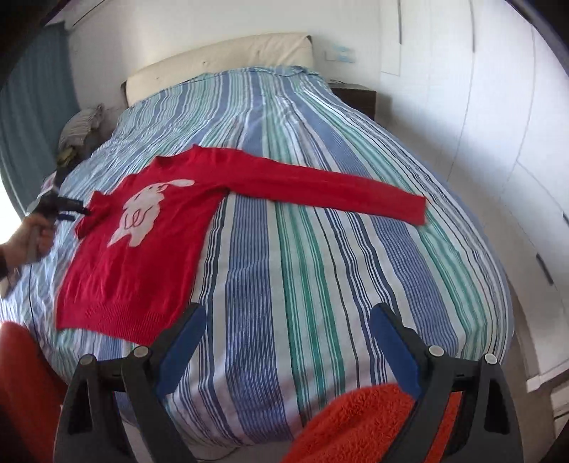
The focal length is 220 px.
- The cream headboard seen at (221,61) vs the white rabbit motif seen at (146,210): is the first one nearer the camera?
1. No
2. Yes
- 1. No
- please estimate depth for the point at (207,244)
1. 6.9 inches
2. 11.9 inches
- 2. 11.9 inches
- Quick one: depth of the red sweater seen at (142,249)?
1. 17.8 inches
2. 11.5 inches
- 2. 11.5 inches
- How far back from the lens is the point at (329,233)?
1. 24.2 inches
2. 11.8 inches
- 2. 11.8 inches
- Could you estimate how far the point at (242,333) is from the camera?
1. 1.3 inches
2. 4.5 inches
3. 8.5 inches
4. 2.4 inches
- 3. 8.5 inches
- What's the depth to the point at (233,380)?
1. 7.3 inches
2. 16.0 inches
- 1. 7.3 inches
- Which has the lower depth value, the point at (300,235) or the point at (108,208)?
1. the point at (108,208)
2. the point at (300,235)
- 2. the point at (300,235)
